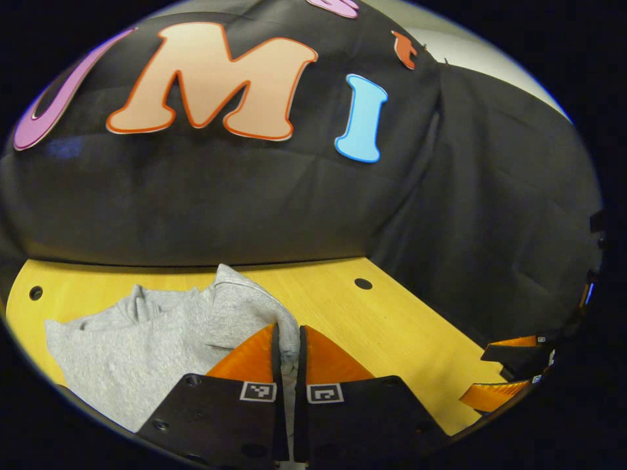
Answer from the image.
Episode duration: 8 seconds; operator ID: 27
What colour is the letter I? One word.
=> Blue
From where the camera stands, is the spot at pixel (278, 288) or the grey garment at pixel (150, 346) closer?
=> The grey garment at pixel (150, 346)
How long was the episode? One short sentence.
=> The episode lasted 8 seconds.
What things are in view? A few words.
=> Grey garment, wooden table, gripper, black cloth, colourful letters
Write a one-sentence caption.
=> A gripper holds a grey garment over a yellow wooden table in front of a black cloth with colourful letters.
